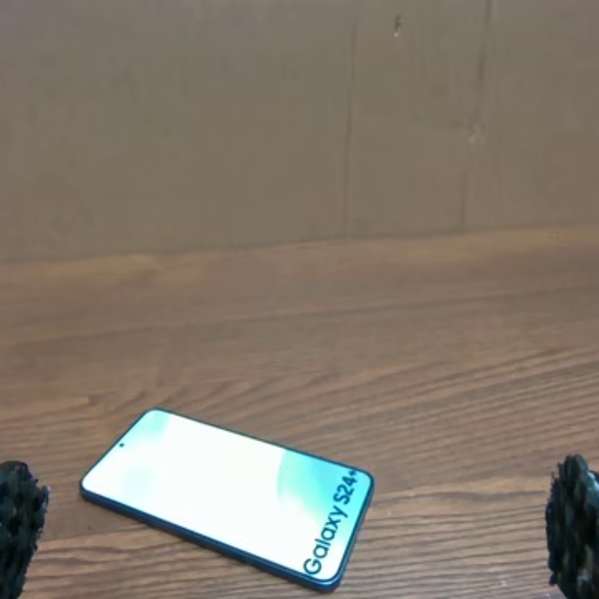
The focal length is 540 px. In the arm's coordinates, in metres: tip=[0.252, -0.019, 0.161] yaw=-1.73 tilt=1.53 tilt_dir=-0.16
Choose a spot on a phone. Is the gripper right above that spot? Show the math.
Phone: pixel (230, 496)
Where the gripper would land: below the picture
Gap right in the picture ≈ -0.038 m
Gap up in the picture ≈ 0.142 m
Picture right, in the arm's axes = (cos(yaw), sin(yaw)) = (cos(-1.73), sin(-1.73)) = (-0.159, -0.987)
Picture up, in the arm's axes = (-sin(yaw), cos(yaw)) = (0.987, -0.159)
Move = gap right × picture right + gap up × picture up = -0.038 × (-0.159, -0.987) + 0.142 × (0.987, -0.159) = (0.146, 0.015) m
Target = tip + move = (0.252, -0.019) + (0.146, 0.015) = (0.398, -0.004) m
Length of the move = √(0.146² + 0.015²) = 0.147 m
Lined up (within 0.02 m)? 0.147 ≥ 0.02, so no
